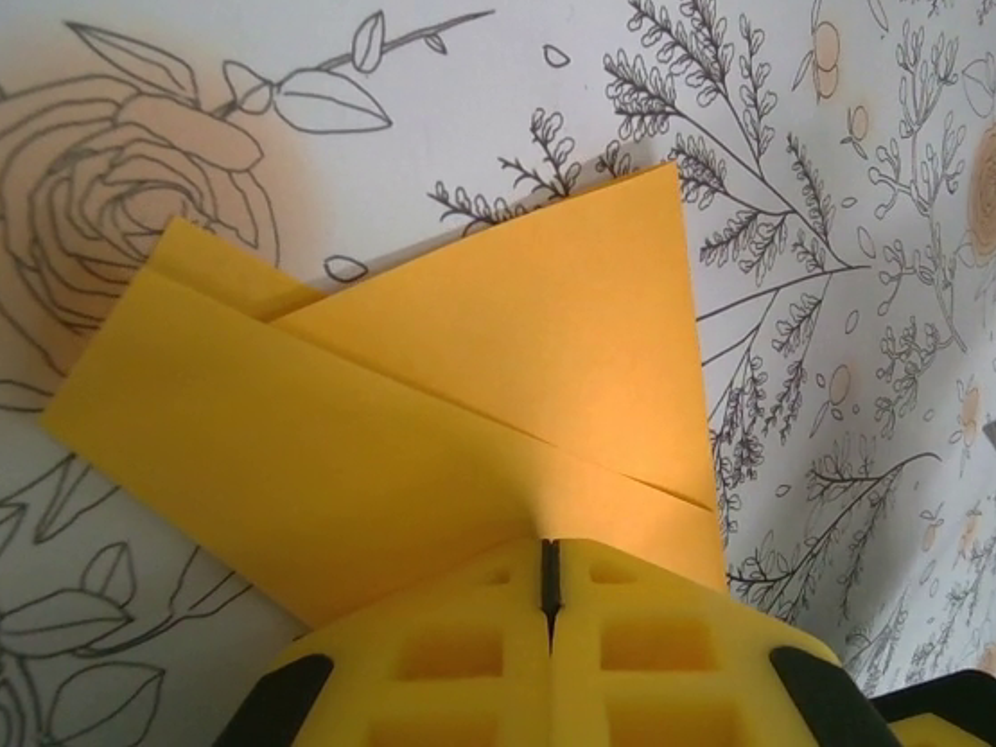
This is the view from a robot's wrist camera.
1. How far is it from the fingertips to the paper at (327, 476)? Measure in inches.
1.4
2. For a student exercise: find the displacement, in the gripper frame, from the fingertips to the flower-and-fern table cover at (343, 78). Measure in inches. Use signs: + is right and up and forward.
-0.8, 2.5, 0.1
